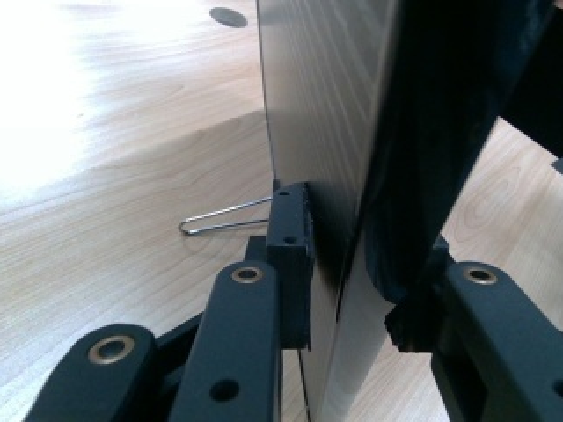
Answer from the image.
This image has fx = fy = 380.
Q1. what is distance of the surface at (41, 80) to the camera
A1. Somewhere near 32.6 cm.

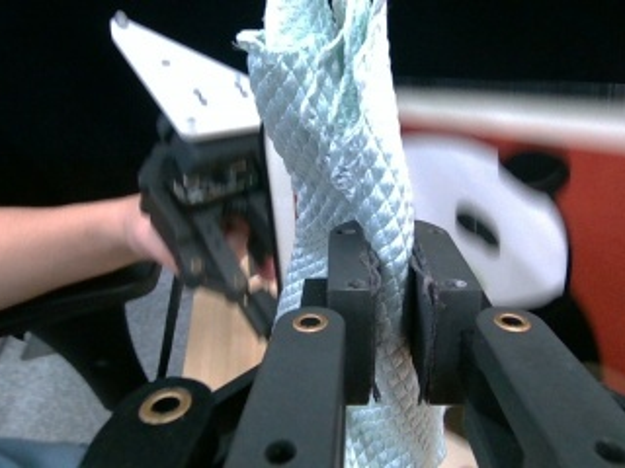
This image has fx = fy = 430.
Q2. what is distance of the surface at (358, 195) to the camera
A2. Somewhere near 8.7 cm.

